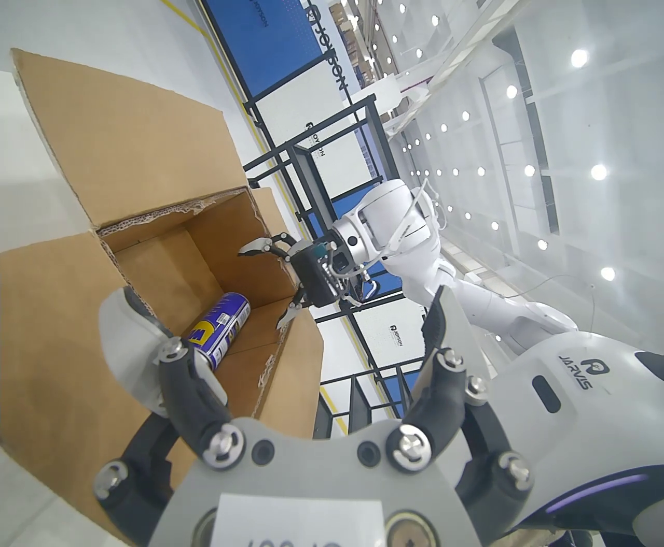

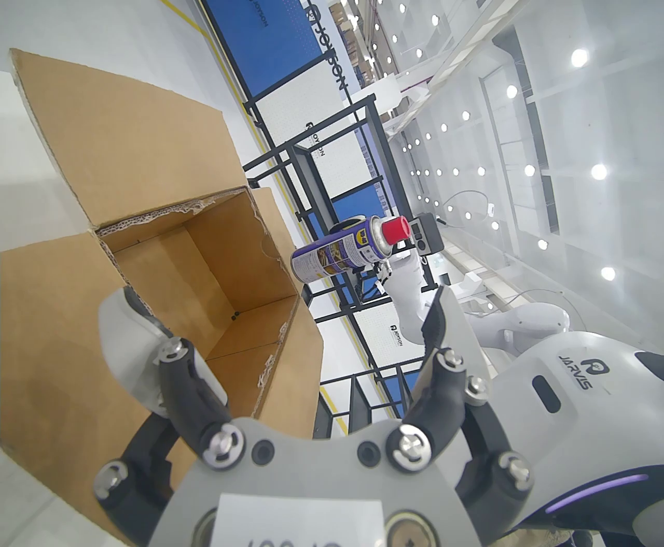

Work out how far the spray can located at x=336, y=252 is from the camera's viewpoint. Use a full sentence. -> The estimated depth of the spray can located at x=336, y=252 from the camera is 0.4 m.
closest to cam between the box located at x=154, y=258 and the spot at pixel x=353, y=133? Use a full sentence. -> Between the box located at x=154, y=258 and the spot at pixel x=353, y=133, the one that comes first in depth is the box located at x=154, y=258.
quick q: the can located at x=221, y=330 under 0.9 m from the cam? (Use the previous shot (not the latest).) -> yes
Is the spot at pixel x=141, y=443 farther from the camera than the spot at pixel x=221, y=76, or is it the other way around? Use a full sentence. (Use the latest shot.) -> Comparing how far the spot at pixel x=141, y=443 and the spot at pixel x=221, y=76 are from the camera, the farther is the spot at pixel x=221, y=76.
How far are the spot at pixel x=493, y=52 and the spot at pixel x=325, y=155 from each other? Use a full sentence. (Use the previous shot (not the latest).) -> The estimated distance from the spot at pixel x=325, y=155 to the spot at pixel x=493, y=52 is 3.6 m.
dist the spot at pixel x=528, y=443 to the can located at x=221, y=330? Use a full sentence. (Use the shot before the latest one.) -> A straight line from the spot at pixel x=528, y=443 to the can located at x=221, y=330 would be 0.5 m long.
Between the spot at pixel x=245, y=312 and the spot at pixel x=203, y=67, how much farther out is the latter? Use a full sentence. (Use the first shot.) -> The depth of the spot at pixel x=203, y=67 exceeds that of the spot at pixel x=245, y=312 by 1.8 m.
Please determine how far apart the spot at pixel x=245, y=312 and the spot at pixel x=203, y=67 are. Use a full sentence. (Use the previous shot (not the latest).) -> A string stretched from the spot at pixel x=245, y=312 to the spot at pixel x=203, y=67 would measure 2.9 m.
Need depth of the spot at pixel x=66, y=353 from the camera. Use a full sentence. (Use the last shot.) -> The distance between the lens and the spot at pixel x=66, y=353 is 0.1 m.
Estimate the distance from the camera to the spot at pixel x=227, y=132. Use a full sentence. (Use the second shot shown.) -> Along the camera's viewing axis, the spot at pixel x=227, y=132 is 0.4 m out.
